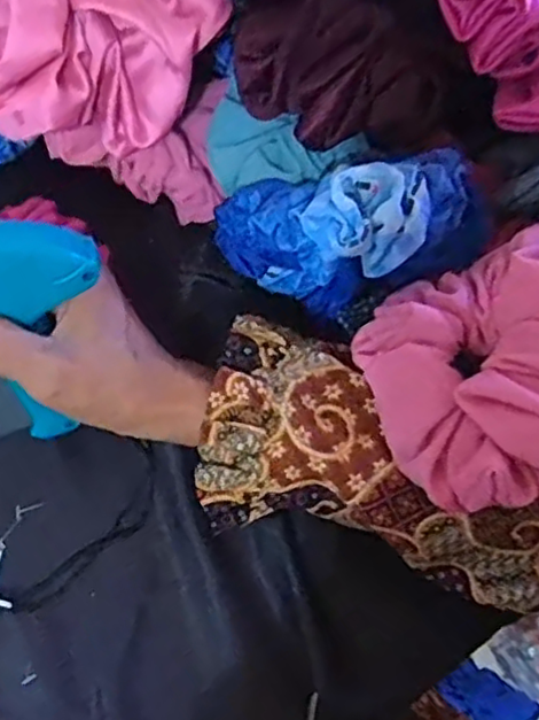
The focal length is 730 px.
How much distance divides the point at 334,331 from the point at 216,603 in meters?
0.166

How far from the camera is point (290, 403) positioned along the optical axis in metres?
0.344

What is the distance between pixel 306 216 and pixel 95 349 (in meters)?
0.114

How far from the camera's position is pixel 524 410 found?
30.5cm

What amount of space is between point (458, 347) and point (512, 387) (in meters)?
0.040

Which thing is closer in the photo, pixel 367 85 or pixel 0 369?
pixel 0 369

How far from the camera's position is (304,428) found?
340 millimetres

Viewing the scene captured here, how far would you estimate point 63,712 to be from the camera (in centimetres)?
33.9

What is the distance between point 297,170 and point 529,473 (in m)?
0.177

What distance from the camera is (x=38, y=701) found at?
338 mm

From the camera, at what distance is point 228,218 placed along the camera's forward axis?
0.374 metres

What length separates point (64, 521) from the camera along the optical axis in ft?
1.196

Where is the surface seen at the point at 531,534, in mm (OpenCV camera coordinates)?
(113, 79, 351)

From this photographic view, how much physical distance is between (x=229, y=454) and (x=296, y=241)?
0.341 feet

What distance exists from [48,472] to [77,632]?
8.2cm

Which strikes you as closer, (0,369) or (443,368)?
(0,369)

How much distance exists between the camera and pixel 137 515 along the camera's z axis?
0.371 metres

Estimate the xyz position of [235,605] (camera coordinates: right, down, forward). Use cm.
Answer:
(-1.9, 12.5, 36.7)

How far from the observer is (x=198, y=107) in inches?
17.13

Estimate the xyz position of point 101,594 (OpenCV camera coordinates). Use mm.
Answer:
(-86, 120, 359)
